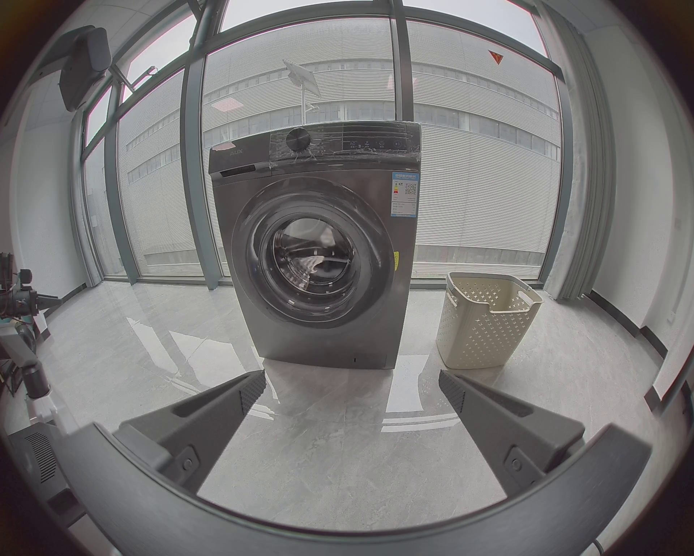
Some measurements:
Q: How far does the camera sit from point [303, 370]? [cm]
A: 72.6 centimetres
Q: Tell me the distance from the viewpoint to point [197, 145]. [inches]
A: 38.3 inches
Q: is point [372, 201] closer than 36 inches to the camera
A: Yes
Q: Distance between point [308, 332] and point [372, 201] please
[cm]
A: 48.2 centimetres
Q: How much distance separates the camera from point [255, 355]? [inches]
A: 30.8 inches
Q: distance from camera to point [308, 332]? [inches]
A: 25.6 inches
